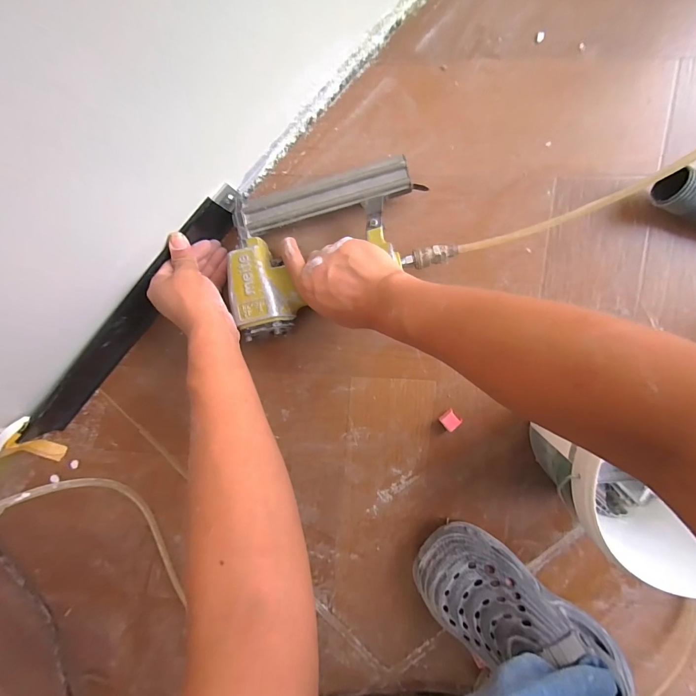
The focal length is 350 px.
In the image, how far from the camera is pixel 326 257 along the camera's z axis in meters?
0.366

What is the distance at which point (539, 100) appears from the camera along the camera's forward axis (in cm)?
40.7

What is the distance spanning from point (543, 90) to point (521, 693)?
57.6cm

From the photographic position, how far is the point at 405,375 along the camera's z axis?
453 millimetres

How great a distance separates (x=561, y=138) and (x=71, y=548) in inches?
33.52

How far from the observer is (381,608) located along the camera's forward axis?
0.498 meters

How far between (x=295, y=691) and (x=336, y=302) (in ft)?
0.968

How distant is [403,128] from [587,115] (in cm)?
21.0

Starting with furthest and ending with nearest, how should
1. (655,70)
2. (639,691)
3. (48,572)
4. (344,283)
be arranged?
(48,572), (639,691), (655,70), (344,283)

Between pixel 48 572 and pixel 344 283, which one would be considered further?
pixel 48 572

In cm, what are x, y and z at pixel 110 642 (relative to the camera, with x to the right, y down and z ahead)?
(-36.2, 44.7, 53.9)

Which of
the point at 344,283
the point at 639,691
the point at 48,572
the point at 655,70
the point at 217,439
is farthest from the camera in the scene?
the point at 48,572

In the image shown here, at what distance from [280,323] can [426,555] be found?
1.106 ft

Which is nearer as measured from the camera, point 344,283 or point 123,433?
point 344,283

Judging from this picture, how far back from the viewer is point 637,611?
17.93 inches

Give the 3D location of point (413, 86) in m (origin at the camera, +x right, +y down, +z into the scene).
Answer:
(0.077, -0.305, 0.414)

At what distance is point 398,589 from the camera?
49.4 centimetres

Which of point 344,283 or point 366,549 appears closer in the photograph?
point 344,283

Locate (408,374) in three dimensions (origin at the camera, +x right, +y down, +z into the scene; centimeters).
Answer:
(7.8, 3.4, 45.3)

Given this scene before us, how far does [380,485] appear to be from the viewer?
1.567ft

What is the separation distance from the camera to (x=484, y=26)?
0.403 m

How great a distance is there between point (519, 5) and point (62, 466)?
32.49 inches

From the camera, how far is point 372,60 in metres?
0.416
